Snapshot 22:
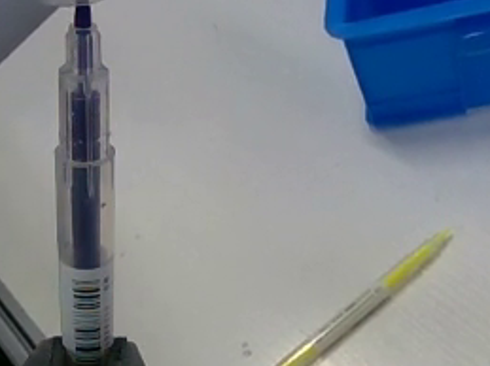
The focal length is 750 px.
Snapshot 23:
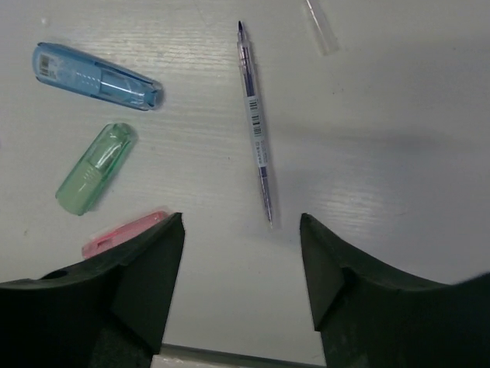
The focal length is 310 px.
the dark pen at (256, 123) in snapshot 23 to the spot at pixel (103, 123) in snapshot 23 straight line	11.3 cm
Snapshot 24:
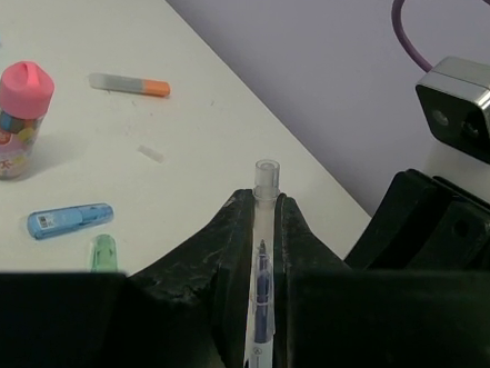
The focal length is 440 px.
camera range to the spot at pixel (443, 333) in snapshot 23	4.0 cm
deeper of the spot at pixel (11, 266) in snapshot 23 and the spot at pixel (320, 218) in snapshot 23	the spot at pixel (11, 266) in snapshot 23
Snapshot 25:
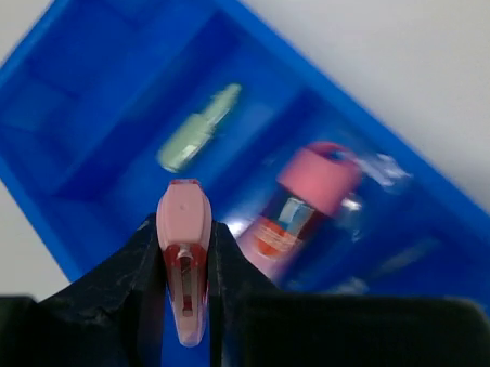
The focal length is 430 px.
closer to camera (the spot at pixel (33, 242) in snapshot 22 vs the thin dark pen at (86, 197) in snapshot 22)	the thin dark pen at (86, 197) in snapshot 22
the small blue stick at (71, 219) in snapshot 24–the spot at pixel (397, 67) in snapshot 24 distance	54.5 cm
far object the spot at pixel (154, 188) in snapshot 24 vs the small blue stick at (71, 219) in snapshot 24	the spot at pixel (154, 188) in snapshot 24
